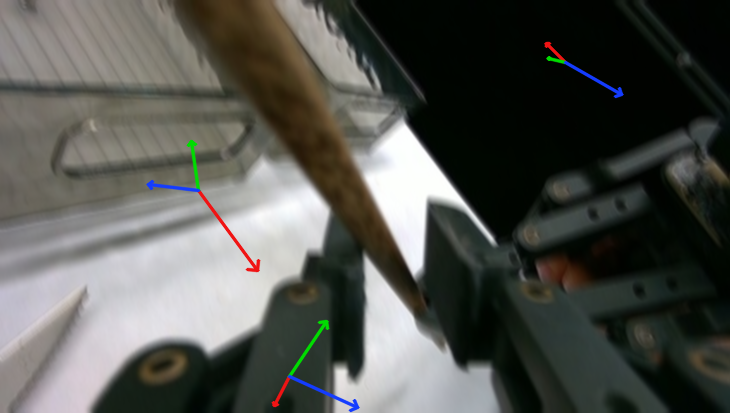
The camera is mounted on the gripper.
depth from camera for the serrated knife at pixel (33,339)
12.3 cm

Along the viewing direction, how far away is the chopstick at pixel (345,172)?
6.1 cm

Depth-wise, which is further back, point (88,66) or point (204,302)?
point (88,66)

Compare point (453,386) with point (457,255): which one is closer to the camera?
point (457,255)

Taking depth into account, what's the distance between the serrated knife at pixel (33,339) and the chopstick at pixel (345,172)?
13.2 cm

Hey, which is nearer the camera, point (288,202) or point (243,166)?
point (243,166)

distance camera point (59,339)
12.8 cm

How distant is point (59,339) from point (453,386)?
24.1 cm

